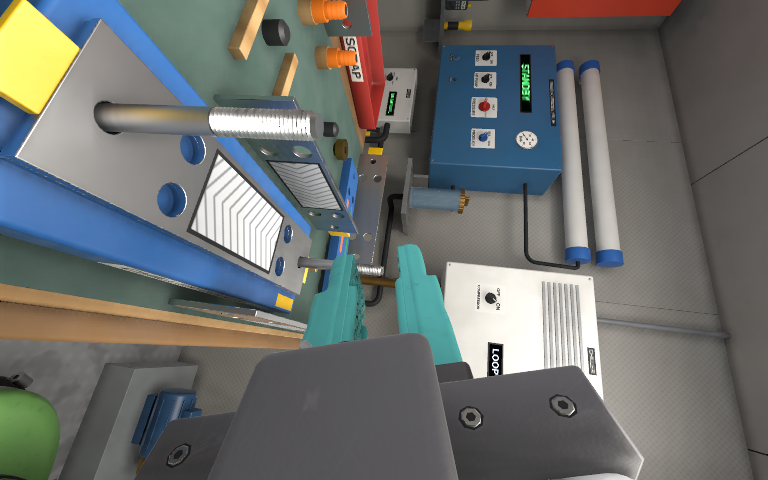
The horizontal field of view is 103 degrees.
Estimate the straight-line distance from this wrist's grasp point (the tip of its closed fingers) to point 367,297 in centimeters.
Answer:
125.0

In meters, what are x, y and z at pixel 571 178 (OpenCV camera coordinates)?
(0.824, -0.270, 1.360)

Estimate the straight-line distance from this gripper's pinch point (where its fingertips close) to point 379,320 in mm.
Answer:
1230

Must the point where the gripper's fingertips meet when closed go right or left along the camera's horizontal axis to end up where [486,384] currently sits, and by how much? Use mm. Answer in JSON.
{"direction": "right", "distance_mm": 24}

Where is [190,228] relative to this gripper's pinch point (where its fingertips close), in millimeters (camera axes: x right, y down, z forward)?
(-97, -23, 1)

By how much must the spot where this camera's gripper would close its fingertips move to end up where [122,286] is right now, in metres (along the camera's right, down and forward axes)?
(-0.132, 0.007, 0.002)

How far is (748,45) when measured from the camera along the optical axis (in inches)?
47.04

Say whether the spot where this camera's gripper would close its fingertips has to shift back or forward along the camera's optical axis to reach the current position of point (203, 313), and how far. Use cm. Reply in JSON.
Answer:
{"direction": "forward", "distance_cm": 6.2}

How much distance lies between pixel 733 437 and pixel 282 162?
67.28 inches

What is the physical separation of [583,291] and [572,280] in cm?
4.7

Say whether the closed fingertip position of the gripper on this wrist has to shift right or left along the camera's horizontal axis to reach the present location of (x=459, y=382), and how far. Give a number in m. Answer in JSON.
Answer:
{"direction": "right", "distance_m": 0.018}

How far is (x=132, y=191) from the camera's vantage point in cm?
12.6

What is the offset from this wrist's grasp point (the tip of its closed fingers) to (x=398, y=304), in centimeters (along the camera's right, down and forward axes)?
(0.7, 0.7, -4.4)

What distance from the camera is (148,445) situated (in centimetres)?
102.3

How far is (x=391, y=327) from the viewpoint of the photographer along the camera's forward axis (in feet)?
4.351

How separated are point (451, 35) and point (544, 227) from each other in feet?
4.306

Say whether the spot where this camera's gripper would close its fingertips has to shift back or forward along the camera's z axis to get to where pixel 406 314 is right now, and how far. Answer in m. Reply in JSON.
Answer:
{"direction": "back", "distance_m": 0.051}

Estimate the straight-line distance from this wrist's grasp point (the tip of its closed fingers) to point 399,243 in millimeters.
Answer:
1298

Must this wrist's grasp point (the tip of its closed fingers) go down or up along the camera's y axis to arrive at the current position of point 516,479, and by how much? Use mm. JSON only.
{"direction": "down", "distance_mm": 23}

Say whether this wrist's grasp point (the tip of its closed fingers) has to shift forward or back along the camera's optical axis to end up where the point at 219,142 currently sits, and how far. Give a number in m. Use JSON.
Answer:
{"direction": "forward", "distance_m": 0.028}
